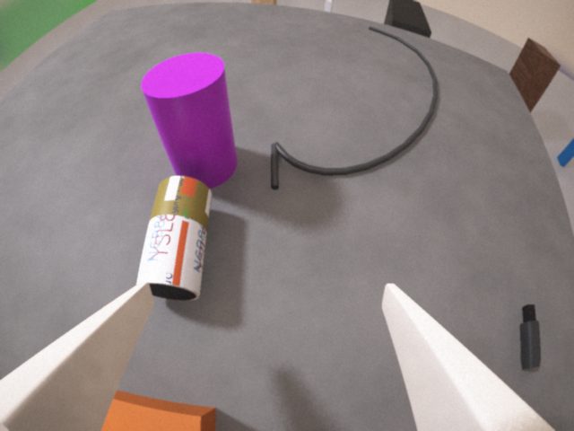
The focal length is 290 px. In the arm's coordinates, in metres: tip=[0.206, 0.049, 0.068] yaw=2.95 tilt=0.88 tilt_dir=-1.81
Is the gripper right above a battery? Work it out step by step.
Battery: pixel (177, 239)
Going straight down, the gripper lands at: (267, 323)
Offset right in the image ≈ -0.044 m
Offset up in the image ≈ 0.033 m
Image right, in the arm's axes = (cos(yaw), sin(yaw)) = (cos(2.95), sin(2.95)) = (-0.982, 0.190)
Image up, in the arm's axes = (-sin(yaw), cos(yaw)) = (-0.190, -0.982)
Move = offset right × image right + offset up × image up = -0.044 × (-0.982, 0.190) + 0.033 × (-0.190, -0.982) = (0.037, -0.041) m
Goal = tip + move = (0.206, 0.049) + (0.037, -0.041) = (0.243, 0.008) m
Distance to move = √(0.037² + (-0.041)²) = 0.055 m
Lined up (within 0.02 m)? 0.055 ≥ 0.02, so no
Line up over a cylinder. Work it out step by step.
Cylinder: pixel (193, 116)
Going straight down, the gripper lands at: (267, 323)
Offset right in the image ≈ -0.039 m
Offset up in the image ≈ 0.086 m
Image right, in the arm's axes = (cos(yaw), sin(yaw)) = (cos(2.95), sin(2.95)) = (-0.982, 0.190)
Image up, in the arm's axes = (-sin(yaw), cos(yaw)) = (-0.190, -0.982)
Move = offset right × image right + offset up × image up = -0.039 × (-0.982, 0.190) + 0.086 × (-0.190, -0.982) = (0.022, -0.092) m
Goal = tip + move = (0.206, 0.049) + (0.022, -0.092) = (0.228, -0.043) m
Distance to move = √(0.022² + (-0.092)²) = 0.095 m
Already lined up (within 0.02 m)? 0.095 ≥ 0.02, so no
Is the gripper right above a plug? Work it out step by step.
Plug: pixel (530, 338)
Going straight down, the gripper lands at: (267, 323)
Offset right in the image ≈ 0.165 m
Offset up in the image ≈ -0.028 m
Image right, in the arm's axes = (cos(yaw), sin(yaw)) = (cos(2.95), sin(2.95)) = (-0.982, 0.190)
Image up, in the arm's axes = (-sin(yaw), cos(yaw)) = (-0.190, -0.982)
Move = offset right × image right + offset up × image up = 0.165 × (-0.982, 0.190) + (-0.028) × (-0.190, -0.982) = (-0.157, 0.059) m
Goal = tip + move = (0.206, 0.049) + (-0.157, 0.059) = (0.049, 0.108) m
Distance to move = √((-0.157)² + 0.059²) = 0.168 m
Lined up (within 0.02 m)? 0.168 ≥ 0.02, so no
